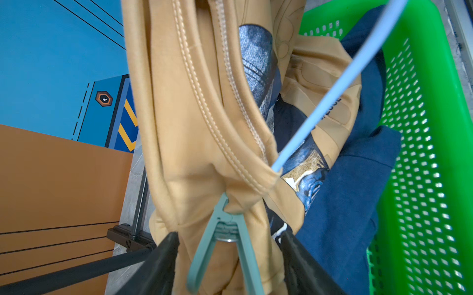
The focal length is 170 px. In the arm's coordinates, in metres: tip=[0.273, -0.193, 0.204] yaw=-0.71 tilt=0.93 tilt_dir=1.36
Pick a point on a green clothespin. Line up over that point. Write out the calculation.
Green clothespin: pixel (222, 227)
Going straight down, the gripper lands at: (231, 238)
Error right in the picture ≈ -0.001 m
Error up in the picture ≈ 0.006 m
Picture right, in the arm's axes = (cos(yaw), sin(yaw)) = (cos(-0.71), sin(-0.71)) = (0.758, -0.652)
Picture up, in the arm's axes = (-sin(yaw), cos(yaw)) = (0.652, 0.758)
Move = error right × picture right + error up × picture up = -0.001 × (0.758, -0.652) + 0.006 × (0.652, 0.758) = (0.003, 0.005) m
Target = tip + move = (0.273, -0.193) + (0.003, 0.005) = (0.276, -0.188) m
Length of the move = √(0.003² + 0.005²) = 0.006 m
Lined up to begin with (within 0.02 m)? 0.006 < 0.02, so yes
